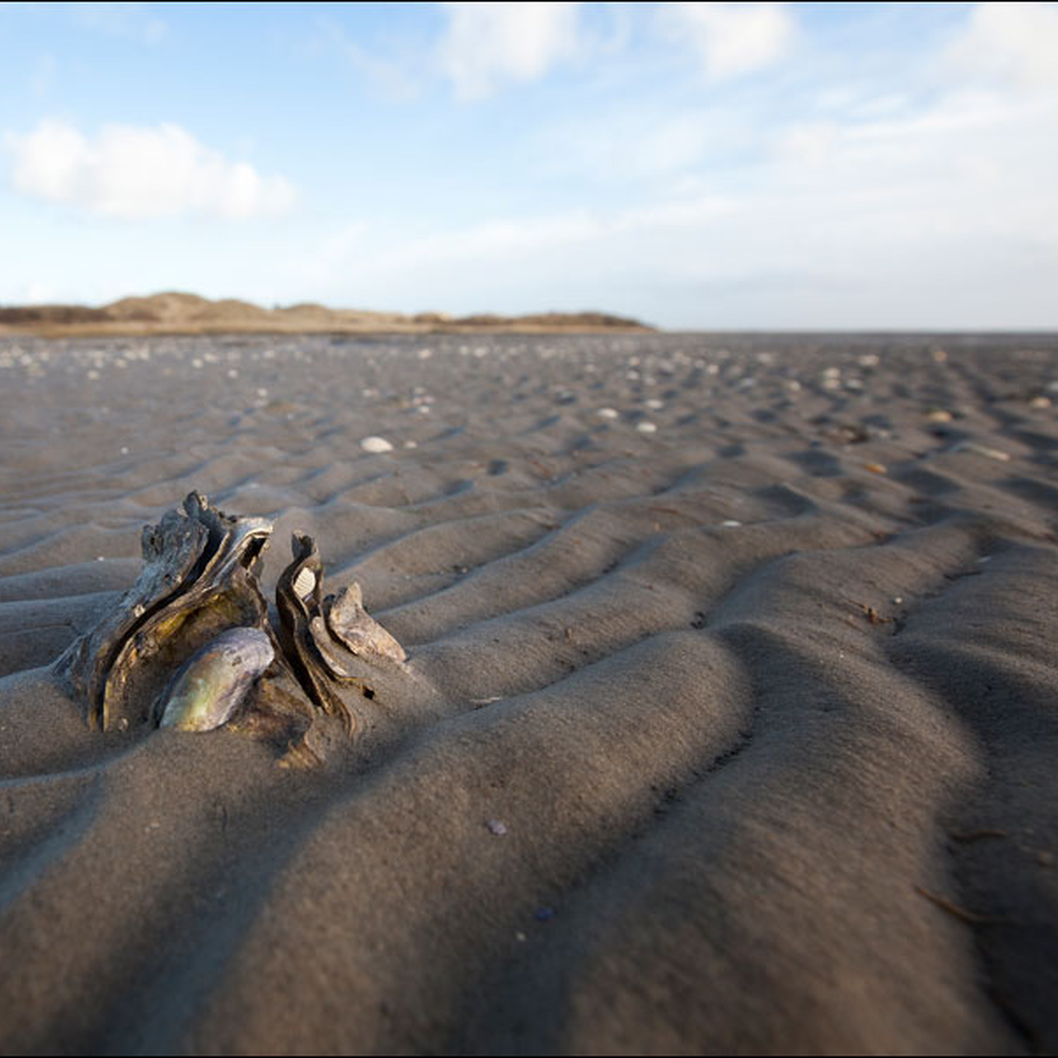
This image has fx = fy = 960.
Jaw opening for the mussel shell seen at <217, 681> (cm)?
2.7 cm
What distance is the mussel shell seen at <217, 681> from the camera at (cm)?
38.2 cm
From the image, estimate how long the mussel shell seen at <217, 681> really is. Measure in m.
0.056 m
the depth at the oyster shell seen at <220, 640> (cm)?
39.5 cm
